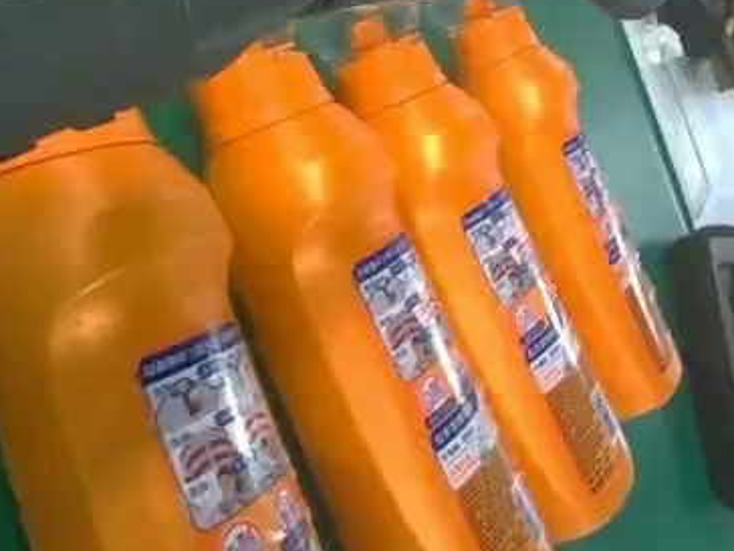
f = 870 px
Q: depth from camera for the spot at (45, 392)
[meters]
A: About 0.239 m
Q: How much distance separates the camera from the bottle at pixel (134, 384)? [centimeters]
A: About 24.4 cm
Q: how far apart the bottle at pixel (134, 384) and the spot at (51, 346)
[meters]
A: About 0.023 m
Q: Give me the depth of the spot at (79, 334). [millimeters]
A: About 238 mm
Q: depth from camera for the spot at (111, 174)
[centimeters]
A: About 24.8 cm
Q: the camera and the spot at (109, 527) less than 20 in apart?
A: Yes
